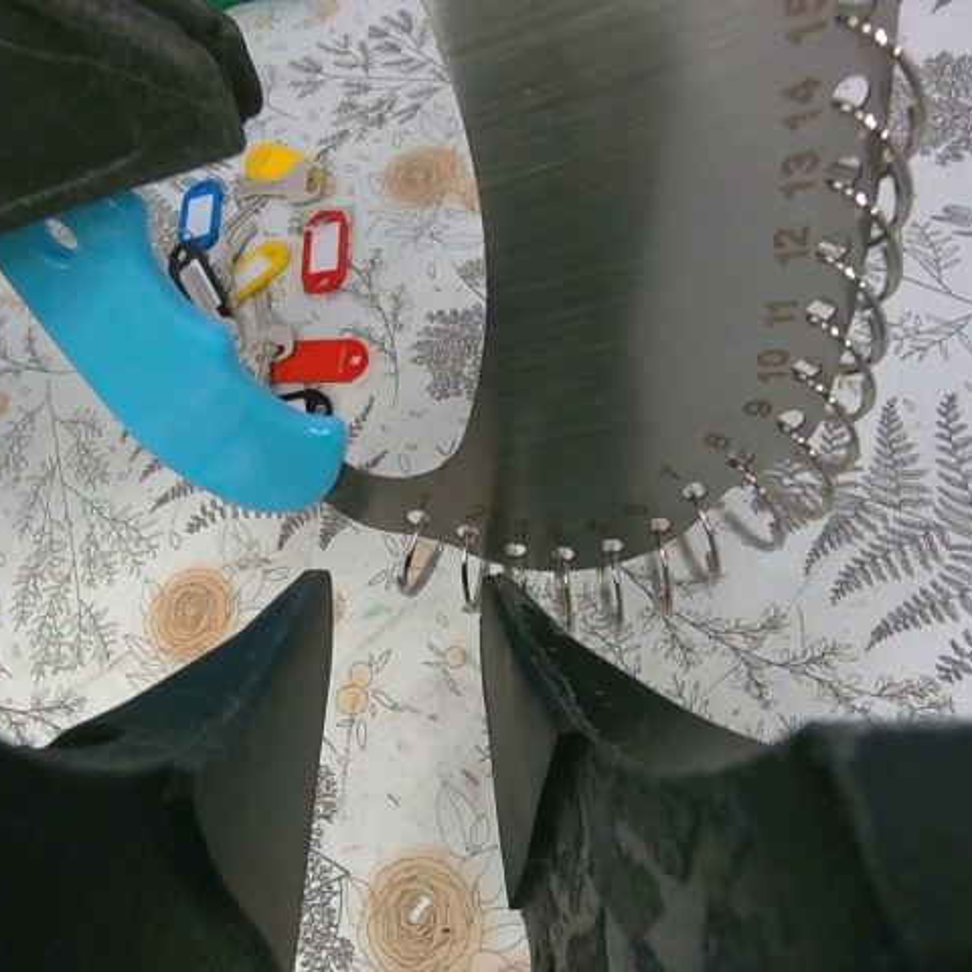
**Question:** Suppose someone pokes the red tag @ (335, 359) so it slides left in the picture; does it go away from the centre or toward the centre of the frame?
A) toward the centre
B) away from the centre
**Answer:** B) away from the centre

**Question:** If someone wants the gripper to touch the yellow tag @ (264, 264), which way, left or right, should they move it in the camera's view?
A) right
B) left
**Answer:** B) left

